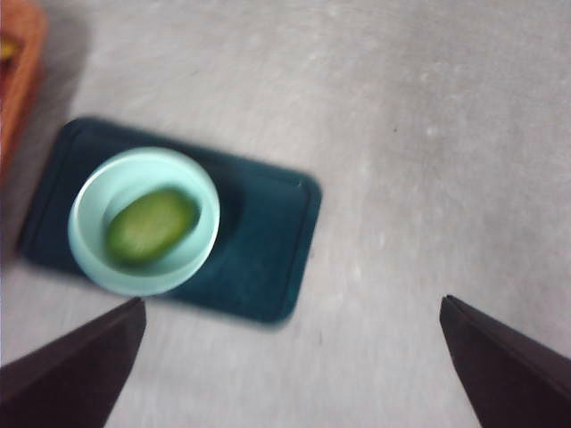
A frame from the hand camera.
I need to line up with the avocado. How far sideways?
For the avocado: 4.7 in left.
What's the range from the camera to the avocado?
Maybe 13.6 in.
